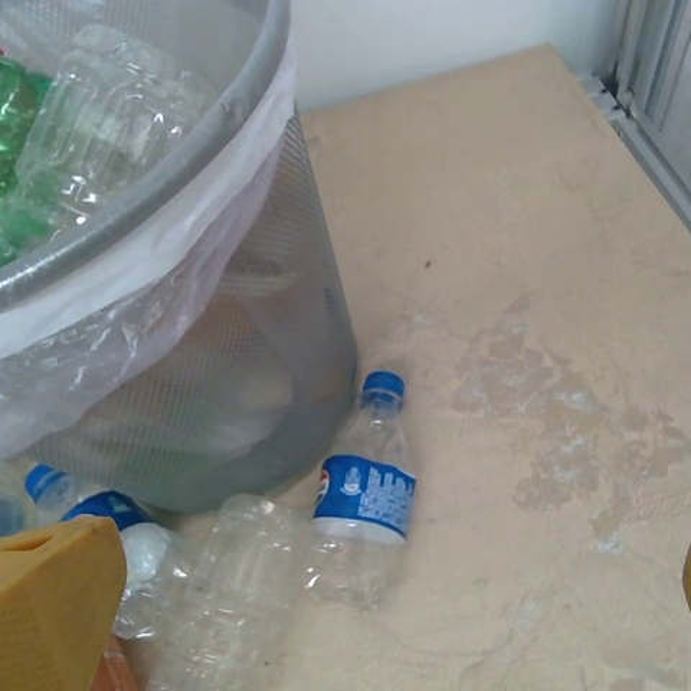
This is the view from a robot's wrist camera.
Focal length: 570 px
Advance the TCP 50cm along its approach direction: would it remain short of the blue-cap bottle seen at x=363, y=495?
A) Yes
B) No
B
Tell me which way, left or right, the TCP should go for the blue-cap bottle seen at x=363, y=495.
A) left
B) right
A
